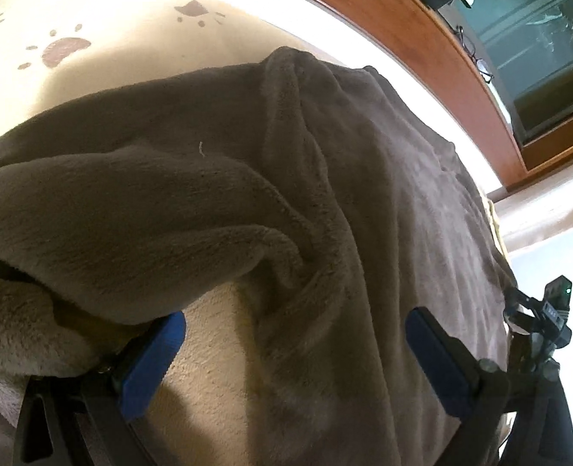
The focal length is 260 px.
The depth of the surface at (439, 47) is 306 millimeters.
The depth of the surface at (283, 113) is 154 millimeters.
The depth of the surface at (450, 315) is 219 millimeters.
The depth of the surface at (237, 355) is 116 millimeters.
